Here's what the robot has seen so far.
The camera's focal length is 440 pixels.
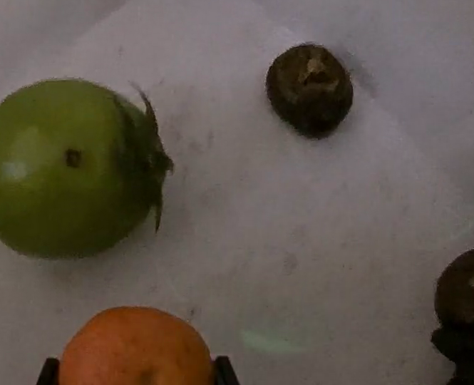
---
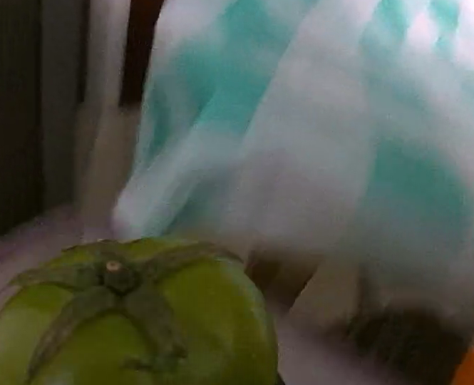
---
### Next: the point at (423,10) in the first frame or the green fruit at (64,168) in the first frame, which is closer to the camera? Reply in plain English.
It's the green fruit at (64,168) in the first frame.

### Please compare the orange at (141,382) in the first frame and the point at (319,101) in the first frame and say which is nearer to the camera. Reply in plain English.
The closer one is the orange at (141,382) in the first frame.

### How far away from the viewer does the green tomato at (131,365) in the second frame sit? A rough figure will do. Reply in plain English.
7 centimetres or so.

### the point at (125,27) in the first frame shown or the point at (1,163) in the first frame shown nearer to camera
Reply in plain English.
The point at (1,163) in the first frame shown sits closer.

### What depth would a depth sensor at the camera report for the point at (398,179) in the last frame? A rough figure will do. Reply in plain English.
About 21 centimetres from the camera.

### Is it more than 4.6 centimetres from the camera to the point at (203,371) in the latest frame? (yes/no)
Yes.

